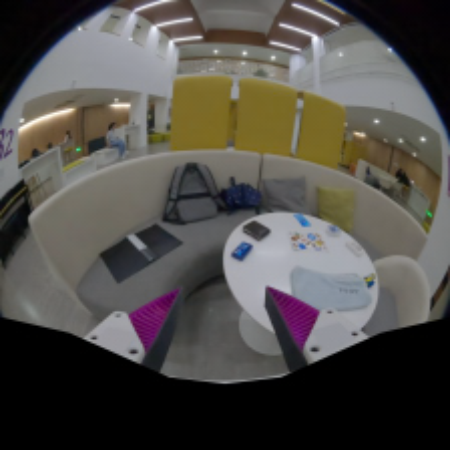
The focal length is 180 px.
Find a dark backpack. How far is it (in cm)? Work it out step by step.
Location: (193, 195)
Endpoints: (175, 170), (197, 220)
Size in the image = √((197 - 175)² + (220 - 170)²) = 55 px
Real size ≈ 42.4 cm
Depth = focal length × real size / size in the image = 180 × 42.4 / 55 = 138.8 cm
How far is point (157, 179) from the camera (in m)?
1.24
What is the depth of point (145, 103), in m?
4.91
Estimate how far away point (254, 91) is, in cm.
122.4
